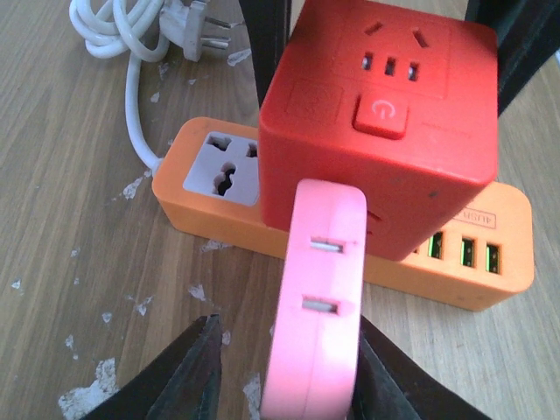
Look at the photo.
In a frame centered on the orange socket strip with image x pointing right, is the x coordinate of the pink plug negative or positive?

Negative.

Someone told to hand over the left one of the orange socket strip and the pink plug, as seen in this photo, gives the orange socket strip. Was that wrong?

Yes.

If an ultrasonic sensor beside the lens pinged both, which echo would return last: the pink plug or the orange socket strip?

The orange socket strip.

